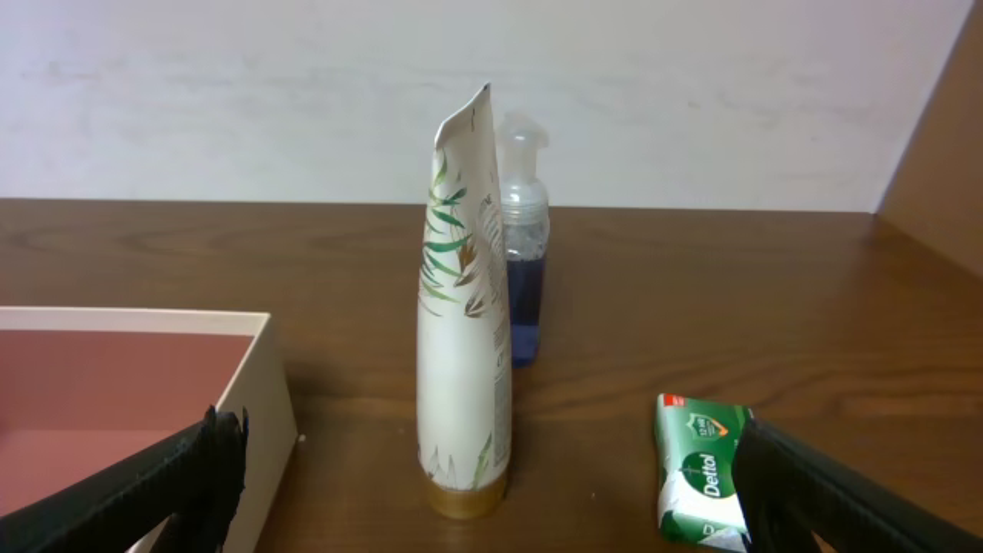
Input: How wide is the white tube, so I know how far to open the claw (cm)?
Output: about 3.8 centimeters
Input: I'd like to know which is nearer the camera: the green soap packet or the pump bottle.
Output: the green soap packet
